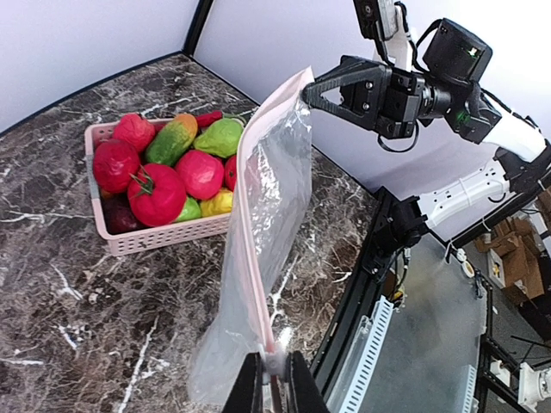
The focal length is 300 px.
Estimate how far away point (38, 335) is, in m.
0.29
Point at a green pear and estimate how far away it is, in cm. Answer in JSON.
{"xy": [219, 138], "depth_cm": 46.5}
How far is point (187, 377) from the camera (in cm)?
35.3
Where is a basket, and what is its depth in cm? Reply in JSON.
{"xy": [164, 237], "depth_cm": 41.0}
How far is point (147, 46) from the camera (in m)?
0.66
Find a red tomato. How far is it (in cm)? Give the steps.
Pixel: (157, 194)
Opposite edges: (138, 219), (175, 171)
Size in pixels = sqrt((175 - 138)^2 + (219 - 171)^2) = 61 px
Physical size ≈ 7.7 cm
Distance = focal length * physical size / size in pixels = 300 * 7.7 / 61 = 37.9 cm
